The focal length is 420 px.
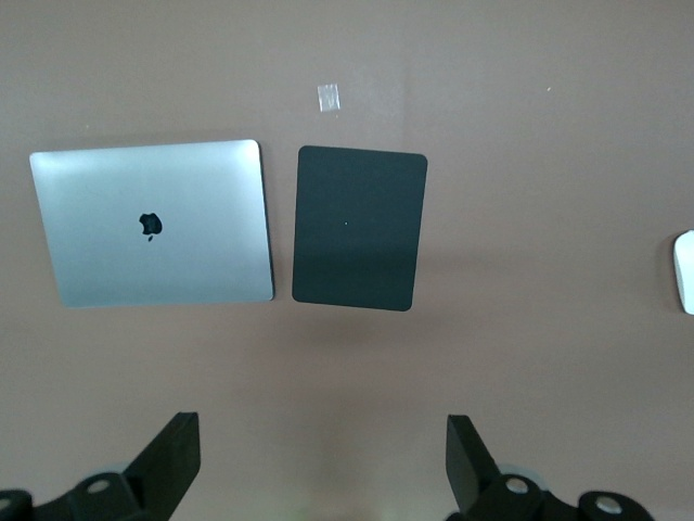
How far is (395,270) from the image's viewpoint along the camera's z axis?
55.7 cm

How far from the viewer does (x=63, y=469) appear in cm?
66.2

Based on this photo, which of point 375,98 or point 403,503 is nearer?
point 375,98

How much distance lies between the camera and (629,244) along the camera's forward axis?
53.6 cm

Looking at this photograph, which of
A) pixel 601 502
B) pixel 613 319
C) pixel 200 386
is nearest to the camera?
pixel 601 502

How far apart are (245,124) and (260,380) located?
1.156 ft

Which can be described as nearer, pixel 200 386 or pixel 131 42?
pixel 131 42

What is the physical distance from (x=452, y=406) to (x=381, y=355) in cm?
13.0

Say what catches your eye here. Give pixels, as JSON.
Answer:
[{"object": "mouse", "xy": [683, 272]}]

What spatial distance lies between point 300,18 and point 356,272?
31.5 centimetres

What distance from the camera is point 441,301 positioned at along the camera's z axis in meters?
0.566

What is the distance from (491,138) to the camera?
0.514 metres

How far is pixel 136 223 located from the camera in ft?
1.799

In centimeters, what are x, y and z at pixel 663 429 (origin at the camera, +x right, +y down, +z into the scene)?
(44.5, 23.4, 59.4)

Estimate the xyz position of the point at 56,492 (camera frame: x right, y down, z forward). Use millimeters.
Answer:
(-474, 366, 673)

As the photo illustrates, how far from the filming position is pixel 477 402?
0.598 metres

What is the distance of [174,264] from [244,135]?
195mm

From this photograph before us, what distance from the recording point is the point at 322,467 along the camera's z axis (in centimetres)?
63.6
